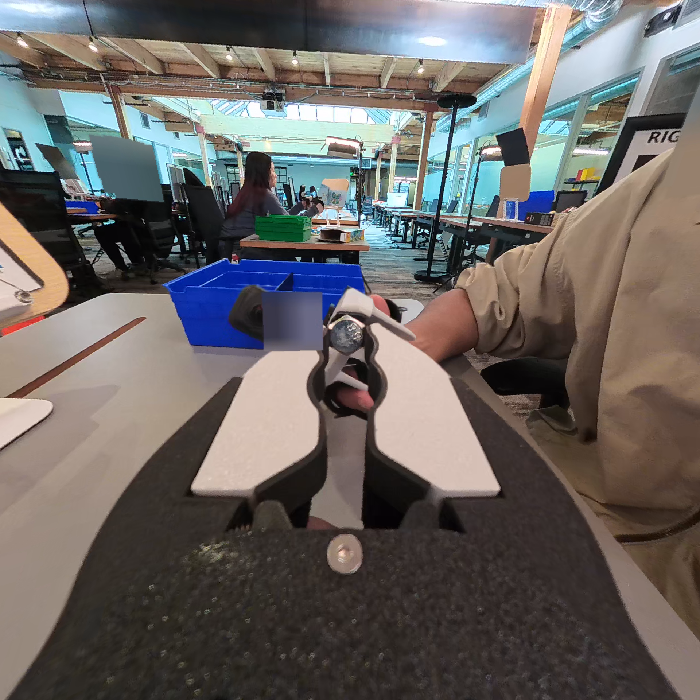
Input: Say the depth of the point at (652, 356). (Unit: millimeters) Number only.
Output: 290
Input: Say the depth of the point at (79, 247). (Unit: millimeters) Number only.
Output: 2329
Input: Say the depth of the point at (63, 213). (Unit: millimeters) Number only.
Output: 2150
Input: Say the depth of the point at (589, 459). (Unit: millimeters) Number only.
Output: 388
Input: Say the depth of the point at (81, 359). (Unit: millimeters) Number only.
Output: 428
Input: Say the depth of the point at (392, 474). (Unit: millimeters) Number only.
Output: 68
